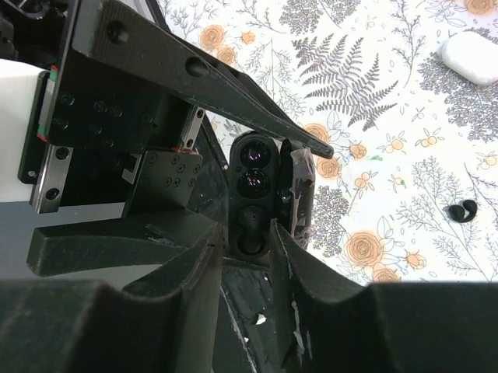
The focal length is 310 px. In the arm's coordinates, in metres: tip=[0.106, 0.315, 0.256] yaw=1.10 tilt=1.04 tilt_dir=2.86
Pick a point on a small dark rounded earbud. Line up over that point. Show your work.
Small dark rounded earbud: at (457, 211)
Spot straight below the gripper: (250, 229)
Offset right in the picture ≈ 0.159 m
Offset up in the picture ≈ 0.020 m
Picture right, in the arm's axes = (cos(yaw), sin(yaw)) = (cos(1.10), sin(1.10)) = (0.454, 0.891)
Picture up, in the arm's axes = (-sin(yaw), cos(yaw)) = (-0.891, 0.454)
Move = offset right × picture right + offset up × picture up = 0.159 × (0.454, 0.891) + 0.020 × (-0.891, 0.454) = (0.054, 0.151) m
Goal = tip + move = (0.106, 0.315) + (0.054, 0.151) = (0.160, 0.466) m
Distance to move = √(0.054² + 0.151²) = 0.160 m
Lined up before the move (within 0.02 m)? 0.160 ≥ 0.02, so no
